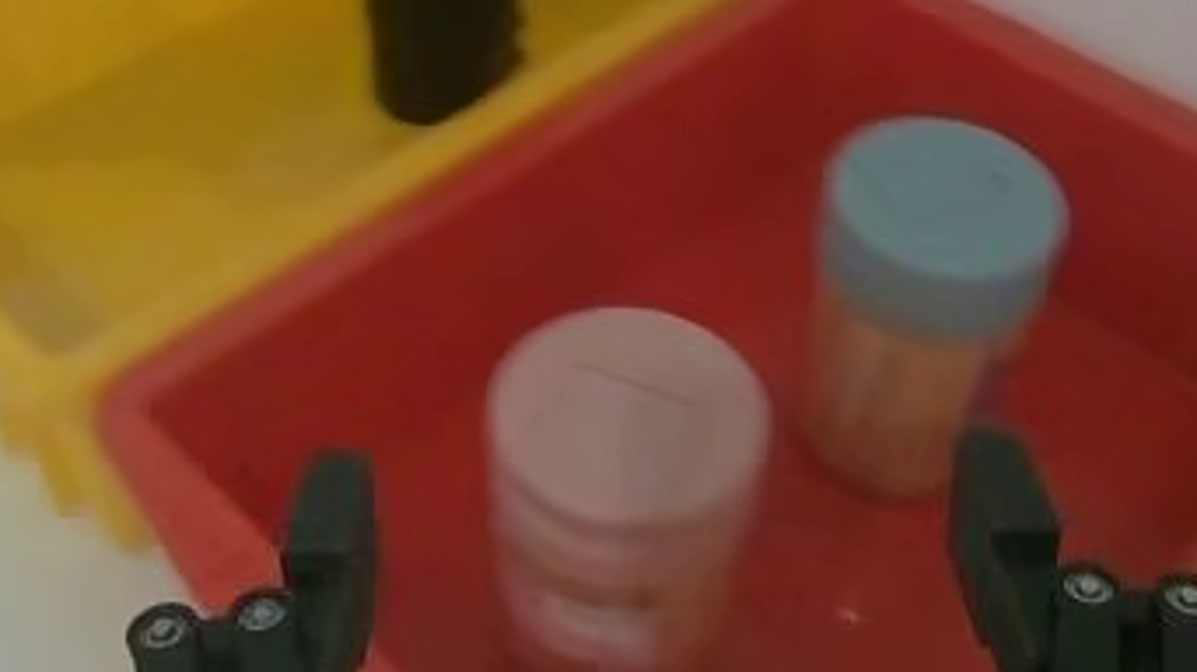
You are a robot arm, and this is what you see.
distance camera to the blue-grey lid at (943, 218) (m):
0.286
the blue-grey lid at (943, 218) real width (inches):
1.9
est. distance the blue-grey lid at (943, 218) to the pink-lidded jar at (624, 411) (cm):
8.5
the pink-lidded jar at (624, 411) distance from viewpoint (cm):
24.5
